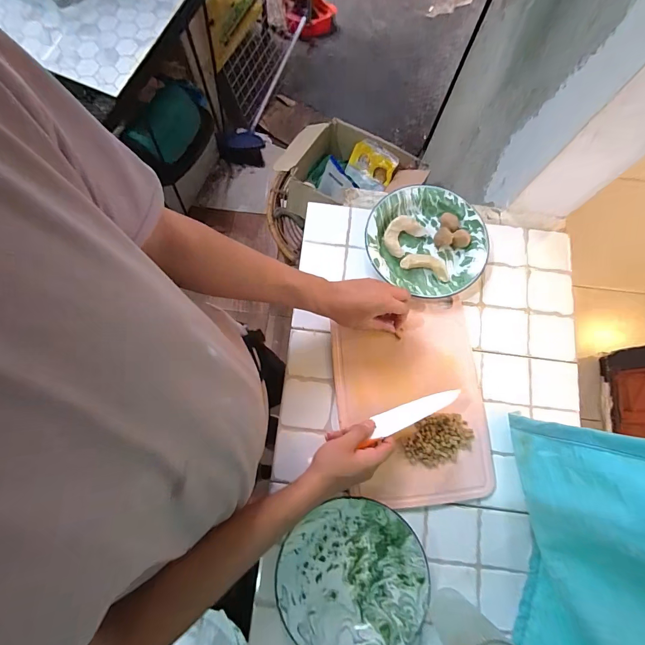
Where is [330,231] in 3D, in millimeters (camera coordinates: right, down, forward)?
(14, -169, 649)

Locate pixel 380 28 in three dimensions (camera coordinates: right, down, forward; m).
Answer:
(0.315, -1.609, 1.951)

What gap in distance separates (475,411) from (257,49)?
183.7cm

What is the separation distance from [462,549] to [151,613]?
1.423 feet

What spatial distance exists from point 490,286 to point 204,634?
0.80 meters

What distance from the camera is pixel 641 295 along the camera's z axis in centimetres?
171.3

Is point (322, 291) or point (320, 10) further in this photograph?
point (320, 10)

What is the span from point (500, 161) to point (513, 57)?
229mm

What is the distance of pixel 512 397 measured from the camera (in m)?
0.58

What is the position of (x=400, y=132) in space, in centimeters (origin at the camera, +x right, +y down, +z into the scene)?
(39.1, -96.0, 178.5)

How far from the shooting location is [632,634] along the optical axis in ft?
1.01

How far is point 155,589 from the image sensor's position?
34.4cm

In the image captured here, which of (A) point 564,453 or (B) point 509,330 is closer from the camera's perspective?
(A) point 564,453

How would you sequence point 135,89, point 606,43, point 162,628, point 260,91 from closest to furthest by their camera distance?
point 162,628
point 606,43
point 135,89
point 260,91

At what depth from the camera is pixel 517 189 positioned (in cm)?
64.4

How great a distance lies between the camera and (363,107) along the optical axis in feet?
6.22

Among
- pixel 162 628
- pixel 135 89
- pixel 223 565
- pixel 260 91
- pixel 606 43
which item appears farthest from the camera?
pixel 260 91

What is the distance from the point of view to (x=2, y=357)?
0.15 metres

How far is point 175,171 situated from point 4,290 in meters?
1.30

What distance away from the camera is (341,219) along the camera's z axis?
2.155 ft

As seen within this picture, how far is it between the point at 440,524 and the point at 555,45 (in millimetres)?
794

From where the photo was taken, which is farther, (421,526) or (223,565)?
(421,526)

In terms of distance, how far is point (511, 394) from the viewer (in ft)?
1.92
